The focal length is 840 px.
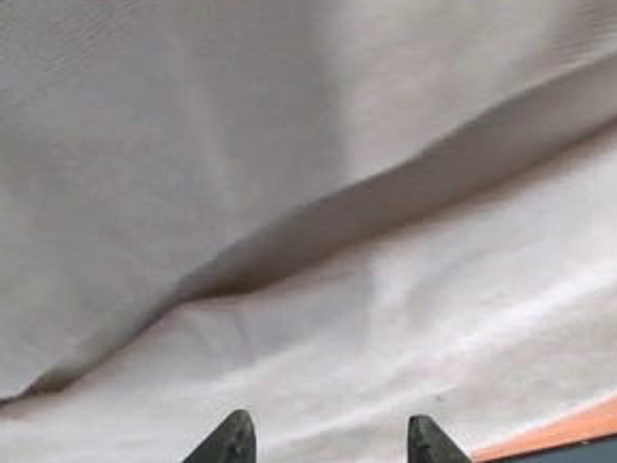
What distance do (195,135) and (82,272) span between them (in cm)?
3.4

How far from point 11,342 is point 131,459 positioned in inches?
2.35

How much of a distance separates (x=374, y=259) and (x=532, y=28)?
45mm

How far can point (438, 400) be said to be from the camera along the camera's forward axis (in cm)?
19.1

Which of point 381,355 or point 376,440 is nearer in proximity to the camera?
point 381,355

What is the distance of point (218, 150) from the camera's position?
0.108m

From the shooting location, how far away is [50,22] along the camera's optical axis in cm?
8.7

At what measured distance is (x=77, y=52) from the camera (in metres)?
0.091

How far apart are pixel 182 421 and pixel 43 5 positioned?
0.348 ft

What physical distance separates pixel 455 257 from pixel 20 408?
88 millimetres

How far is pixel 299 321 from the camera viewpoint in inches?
5.64

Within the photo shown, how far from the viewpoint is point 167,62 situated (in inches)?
3.71

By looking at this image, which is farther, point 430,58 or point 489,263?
point 489,263

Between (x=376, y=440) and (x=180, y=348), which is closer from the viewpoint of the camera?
(x=180, y=348)

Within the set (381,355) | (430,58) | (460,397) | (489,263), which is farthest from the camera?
(460,397)

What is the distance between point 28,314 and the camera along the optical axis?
0.133 meters

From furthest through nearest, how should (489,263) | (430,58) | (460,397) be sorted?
1. (460,397)
2. (489,263)
3. (430,58)

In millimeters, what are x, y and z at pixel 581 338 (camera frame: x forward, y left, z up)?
(178, -60, -23)

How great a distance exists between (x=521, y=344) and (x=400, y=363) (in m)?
0.027

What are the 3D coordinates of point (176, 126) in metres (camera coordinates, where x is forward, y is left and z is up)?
(0.103, 0.016, 0.012)

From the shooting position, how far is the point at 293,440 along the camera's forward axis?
19.2cm

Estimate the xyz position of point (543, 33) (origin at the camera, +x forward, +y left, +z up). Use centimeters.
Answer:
(10.0, -2.8, 2.3)

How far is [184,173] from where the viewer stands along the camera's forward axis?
11.0cm
